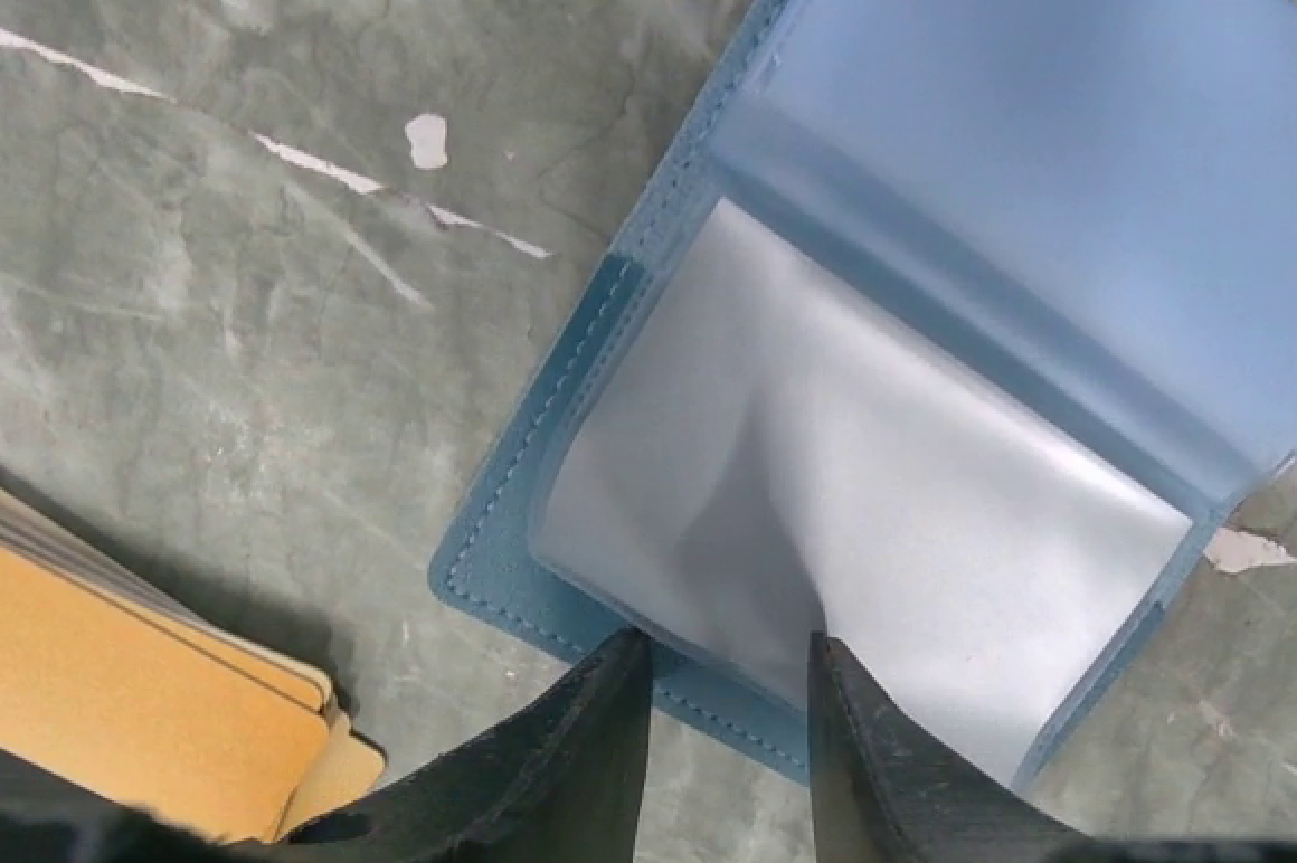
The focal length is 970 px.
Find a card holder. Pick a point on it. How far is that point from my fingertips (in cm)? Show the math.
Where the fingertips would meet: at (727, 656), depth ≈ 14.9 cm
Card holder: at (1036, 247), depth ≈ 13.5 cm
Forward = object depth − fingertip depth = 13.5 − 14.9 = -1.4 cm
Right of the fingertips ≈ 4.4 cm
Down from the fingertips ≈ -5.9 cm
Straight-line distance = √(forward² + right² + down²) = √((-1.4)² + 4.4² + (-5.9)²) = 7.5 cm
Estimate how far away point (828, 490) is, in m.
0.144
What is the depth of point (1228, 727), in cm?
17.8
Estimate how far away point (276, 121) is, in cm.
13.1
